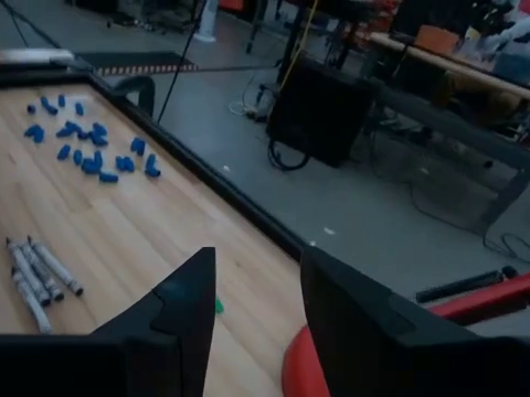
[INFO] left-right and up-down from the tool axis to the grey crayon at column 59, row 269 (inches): 6.4 to the left, then 4.8 down
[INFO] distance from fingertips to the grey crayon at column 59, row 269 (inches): 10.9
